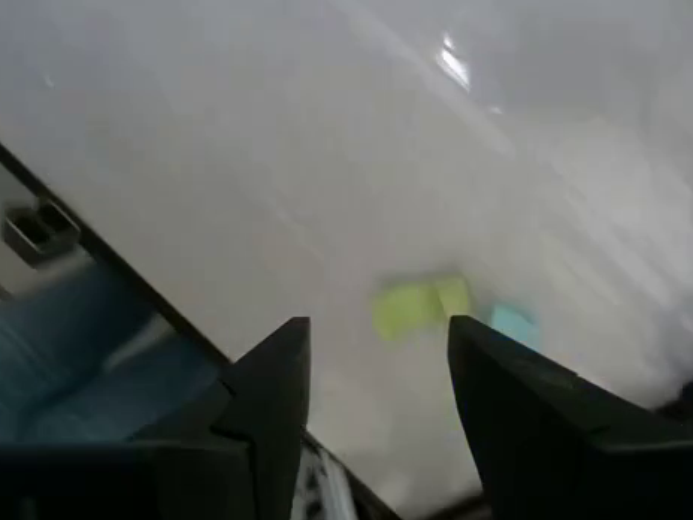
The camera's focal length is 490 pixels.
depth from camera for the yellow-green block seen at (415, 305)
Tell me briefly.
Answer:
The camera is separated from the yellow-green block seen at (415, 305) by 32.6 cm.
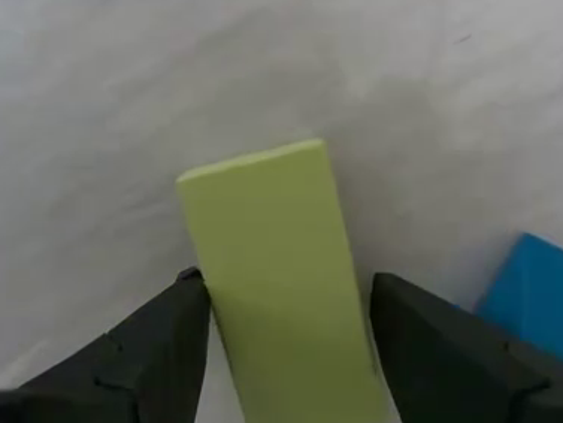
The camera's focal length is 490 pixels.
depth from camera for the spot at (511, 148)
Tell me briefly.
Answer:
The camera is separated from the spot at (511, 148) by 10.6 cm.
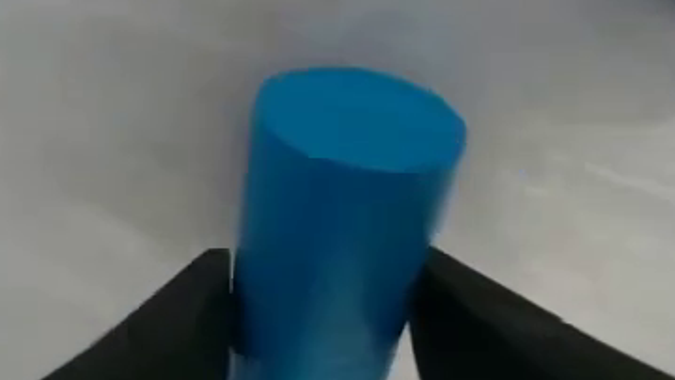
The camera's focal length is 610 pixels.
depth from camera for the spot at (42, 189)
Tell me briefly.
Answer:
The camera is separated from the spot at (42, 189) by 11.9 cm.
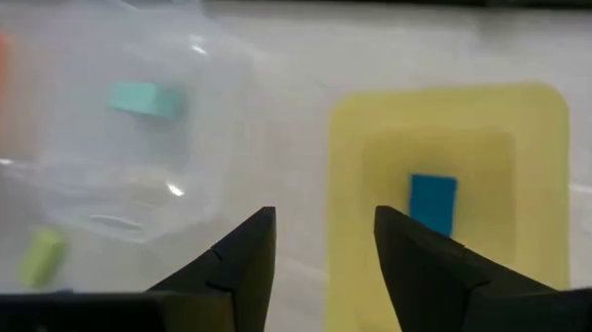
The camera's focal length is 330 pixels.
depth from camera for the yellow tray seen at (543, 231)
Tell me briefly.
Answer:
The camera is separated from the yellow tray seen at (543, 231) by 21.8 cm.
